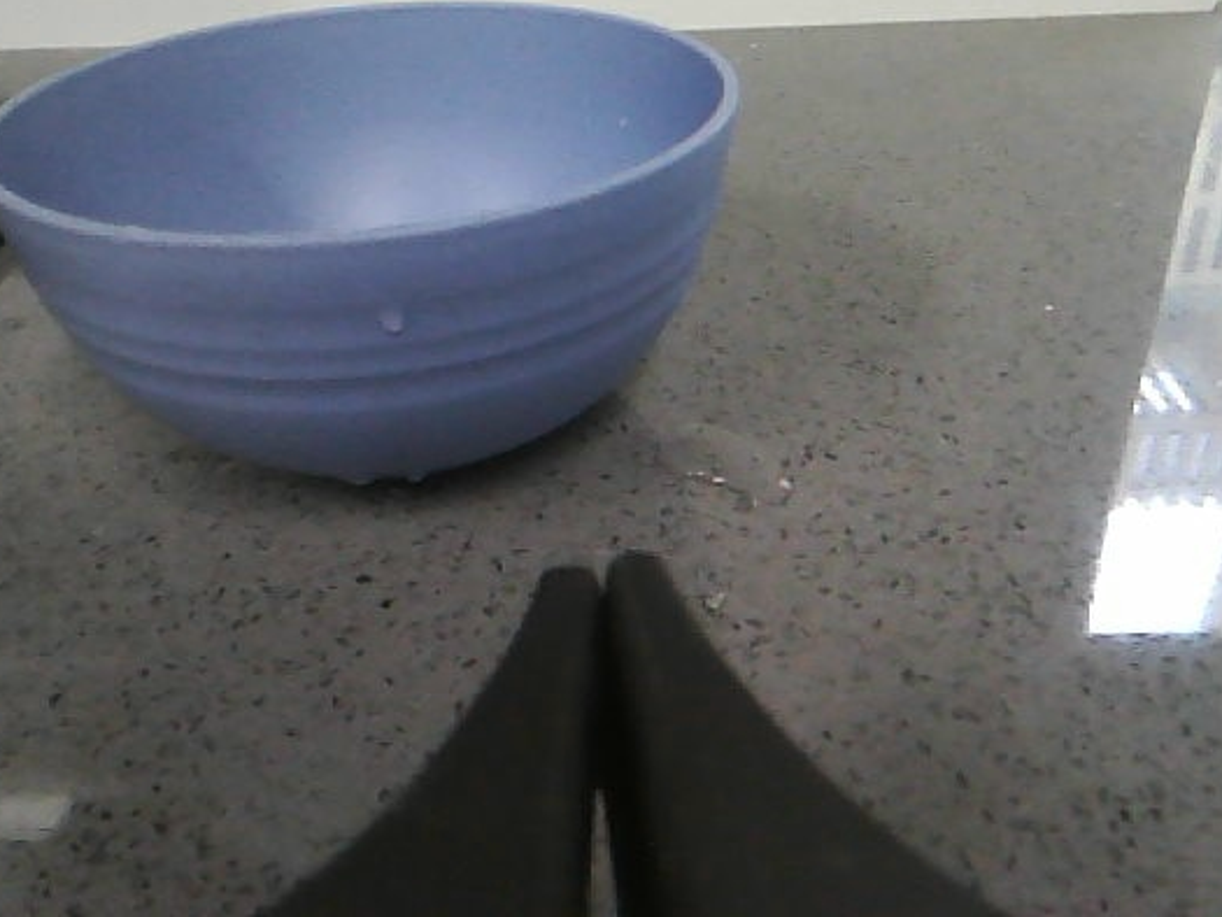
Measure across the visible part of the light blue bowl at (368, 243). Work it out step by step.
Real size: about 12.0 cm
Opposite edges: (26, 270), (710, 216)
Apparent size = sqrt((710 - 26)^2 + (270 - 216)^2) = 686 px
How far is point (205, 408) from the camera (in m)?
0.20
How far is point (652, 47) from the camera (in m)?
0.27
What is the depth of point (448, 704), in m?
0.19
